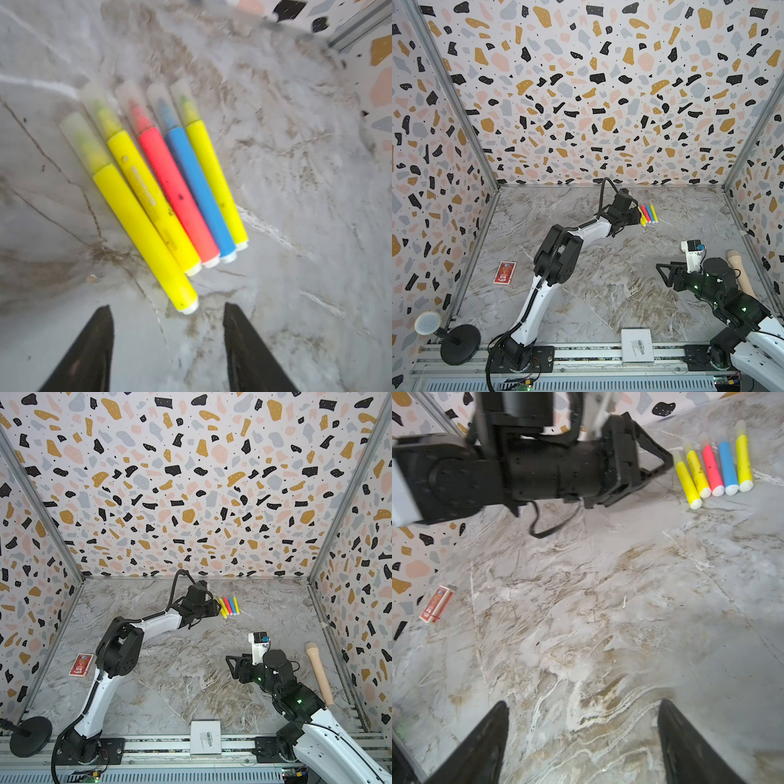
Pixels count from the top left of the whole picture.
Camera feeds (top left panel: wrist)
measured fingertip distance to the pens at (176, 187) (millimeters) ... 85
